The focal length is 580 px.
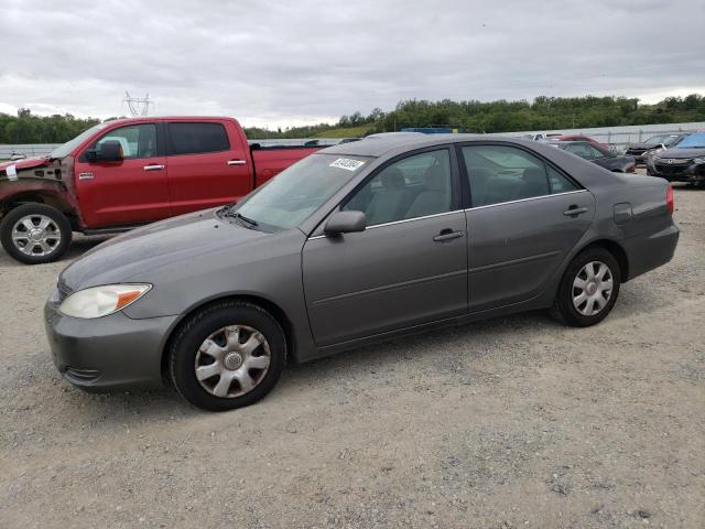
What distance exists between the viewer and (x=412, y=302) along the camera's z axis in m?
3.78

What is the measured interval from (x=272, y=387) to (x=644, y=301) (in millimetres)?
3568

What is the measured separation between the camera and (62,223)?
7395 millimetres

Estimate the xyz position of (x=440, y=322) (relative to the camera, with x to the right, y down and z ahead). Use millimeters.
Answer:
(598, 395, 3938)

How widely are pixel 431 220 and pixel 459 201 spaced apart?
288 mm

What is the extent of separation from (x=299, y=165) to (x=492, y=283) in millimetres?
1763

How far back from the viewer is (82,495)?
105 inches

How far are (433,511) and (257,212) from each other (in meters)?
2.39

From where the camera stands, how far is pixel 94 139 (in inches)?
293

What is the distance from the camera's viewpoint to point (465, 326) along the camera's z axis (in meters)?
4.69

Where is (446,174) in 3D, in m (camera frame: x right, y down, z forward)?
(0.65, -0.62, 4.00)

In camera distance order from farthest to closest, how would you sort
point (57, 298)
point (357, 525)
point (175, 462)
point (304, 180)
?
1. point (304, 180)
2. point (57, 298)
3. point (175, 462)
4. point (357, 525)

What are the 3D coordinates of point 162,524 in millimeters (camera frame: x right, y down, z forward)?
(-813, 1110, 2467)

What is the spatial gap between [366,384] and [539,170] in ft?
6.76

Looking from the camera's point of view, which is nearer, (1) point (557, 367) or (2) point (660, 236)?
(1) point (557, 367)

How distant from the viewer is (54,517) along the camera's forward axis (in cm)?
253

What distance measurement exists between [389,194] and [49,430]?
2.48m

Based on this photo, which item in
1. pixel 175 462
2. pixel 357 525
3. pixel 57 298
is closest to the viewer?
pixel 357 525

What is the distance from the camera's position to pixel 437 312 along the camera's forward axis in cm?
390

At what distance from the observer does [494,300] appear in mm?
4109

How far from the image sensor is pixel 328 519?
246 cm

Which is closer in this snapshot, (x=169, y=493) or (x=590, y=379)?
(x=169, y=493)
